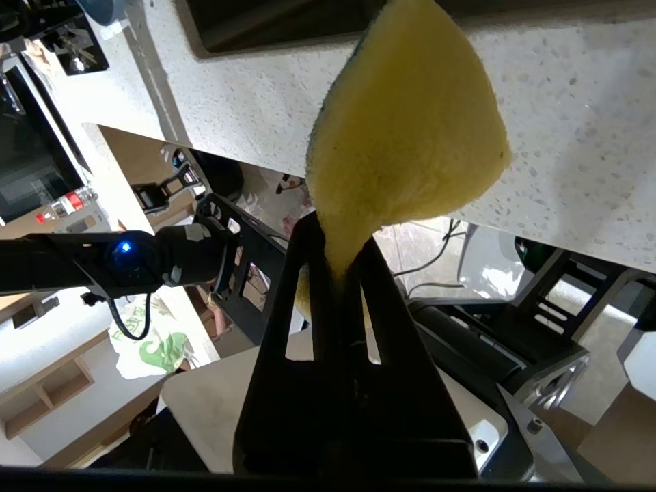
Need to know if the point at (544,214) is further from the camera than the yellow-and-teal sponge at (402,136).
yep
How far does the point at (148,162) lie from the point of view of this shot?
The point at (148,162) sits about 248.3 centimeters away.
Measure the straight-line distance from the point at (167,448) to the yellow-and-teal sponge at (402,136).
26.9 centimeters or so.
how about the point at (611,401), is it farther than 60 centimeters from the camera
yep
Less than 8 centimeters between the lens and the point at (572,37)?
nope
farther from camera: the point at (633,172) than the point at (167,448)?
nope
